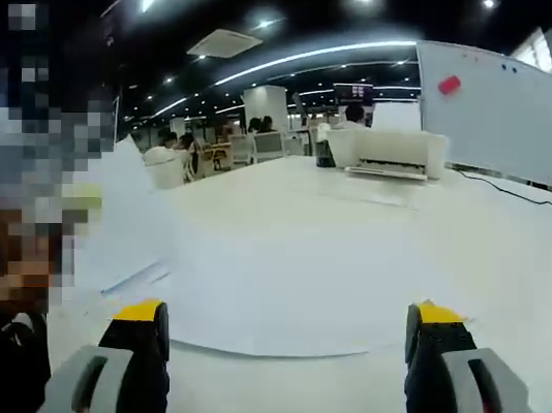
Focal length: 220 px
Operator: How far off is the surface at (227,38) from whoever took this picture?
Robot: 2.38 m or so.
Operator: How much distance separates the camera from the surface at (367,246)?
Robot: It's roughly 0.27 m from the lens.
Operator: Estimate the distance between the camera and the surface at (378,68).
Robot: It's roughly 3.98 m from the lens.
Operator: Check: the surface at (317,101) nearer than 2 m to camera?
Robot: no
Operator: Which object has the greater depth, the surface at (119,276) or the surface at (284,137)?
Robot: The farther one is the surface at (284,137).
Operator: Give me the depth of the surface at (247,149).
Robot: The camera is 3.54 m from the surface at (247,149).
